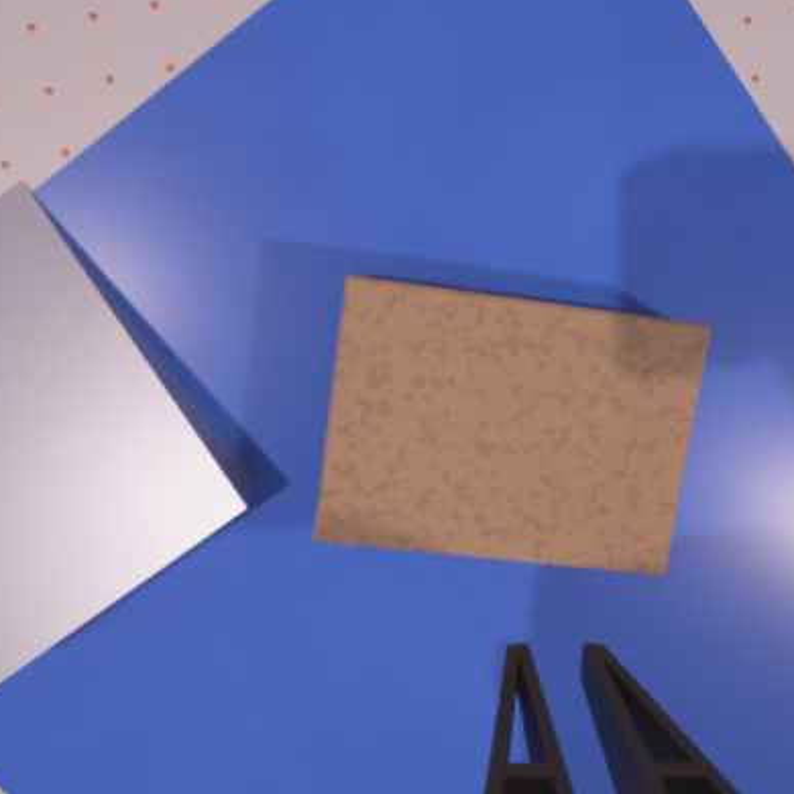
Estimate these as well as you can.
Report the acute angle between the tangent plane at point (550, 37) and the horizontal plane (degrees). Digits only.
0
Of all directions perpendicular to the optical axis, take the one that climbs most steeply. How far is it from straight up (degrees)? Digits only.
80
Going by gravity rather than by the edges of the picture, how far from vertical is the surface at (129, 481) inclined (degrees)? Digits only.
78
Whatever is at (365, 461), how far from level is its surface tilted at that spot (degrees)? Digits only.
0
